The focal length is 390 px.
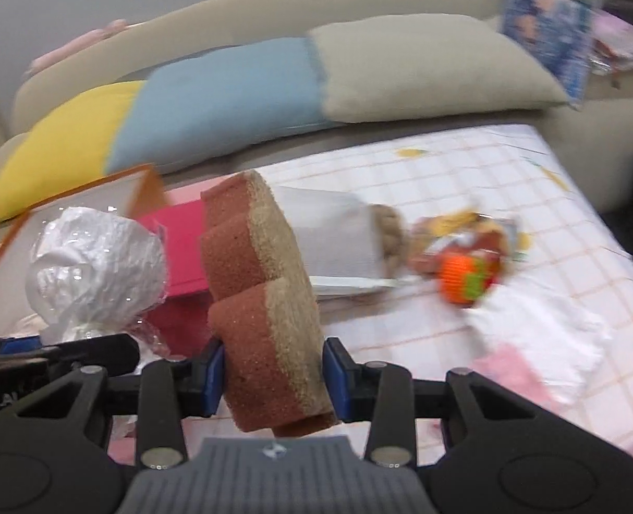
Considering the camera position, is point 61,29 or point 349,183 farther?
point 61,29

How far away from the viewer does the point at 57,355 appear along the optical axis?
0.117 metres

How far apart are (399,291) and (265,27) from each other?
1.078m

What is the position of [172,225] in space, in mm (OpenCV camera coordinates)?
(-121, -26, 313)

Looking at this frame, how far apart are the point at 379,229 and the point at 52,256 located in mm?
285

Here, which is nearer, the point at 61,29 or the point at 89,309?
the point at 89,309

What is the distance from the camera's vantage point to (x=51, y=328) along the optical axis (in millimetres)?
149

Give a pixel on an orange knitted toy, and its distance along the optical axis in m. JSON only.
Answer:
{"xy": [465, 276], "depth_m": 0.319}

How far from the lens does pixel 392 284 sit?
0.344 m

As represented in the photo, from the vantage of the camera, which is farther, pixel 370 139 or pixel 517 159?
pixel 370 139

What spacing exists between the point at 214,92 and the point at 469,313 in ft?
1.899

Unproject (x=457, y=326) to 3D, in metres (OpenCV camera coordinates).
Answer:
(0.126, 0.061, 0.327)

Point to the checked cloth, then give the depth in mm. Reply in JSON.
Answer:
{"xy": [586, 225], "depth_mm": 380}

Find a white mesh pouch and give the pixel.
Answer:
(336, 236)

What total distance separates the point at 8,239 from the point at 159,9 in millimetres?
1214

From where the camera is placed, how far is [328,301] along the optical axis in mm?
378

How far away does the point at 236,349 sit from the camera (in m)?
0.127

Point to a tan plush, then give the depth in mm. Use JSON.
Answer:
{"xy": [390, 230], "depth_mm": 375}

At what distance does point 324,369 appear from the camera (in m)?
0.126

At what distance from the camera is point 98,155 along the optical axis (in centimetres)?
64.3

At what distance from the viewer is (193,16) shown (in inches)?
42.72

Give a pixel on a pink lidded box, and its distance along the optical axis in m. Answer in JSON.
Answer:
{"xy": [183, 240], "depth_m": 0.295}
